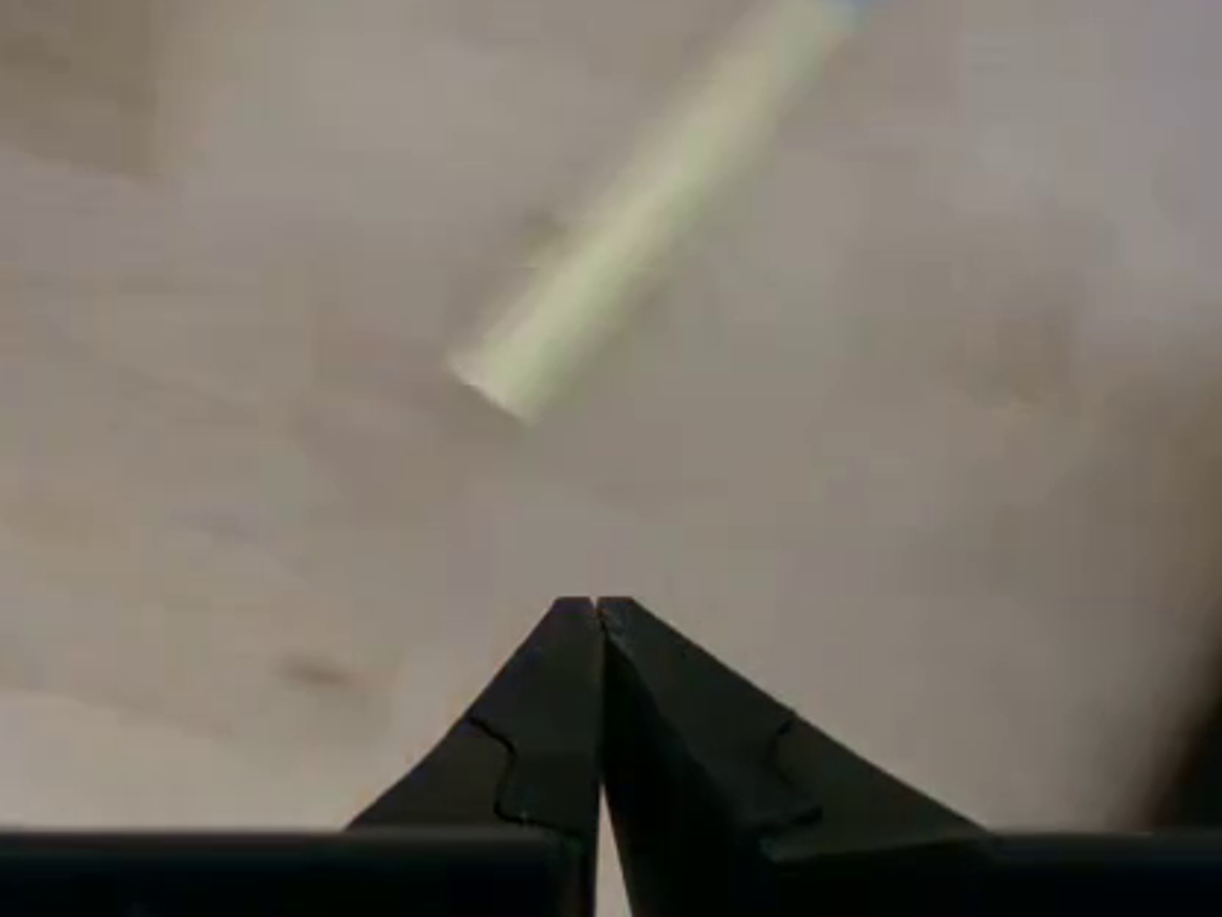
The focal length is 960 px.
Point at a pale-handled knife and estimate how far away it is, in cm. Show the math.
Location: (641, 207)
Opposite edges: (640, 132), (719, 198)
Size in pixels = √((719 − 640)² + (198 − 132)²) = 103 px
Actual size ≈ 2.4 cm
Depth = focal length × actual size / size in pixels = 960 × 2.4 / 103 = 22.4 cm
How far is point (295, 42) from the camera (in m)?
0.218
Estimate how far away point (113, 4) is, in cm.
21.9
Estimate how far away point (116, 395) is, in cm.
24.5
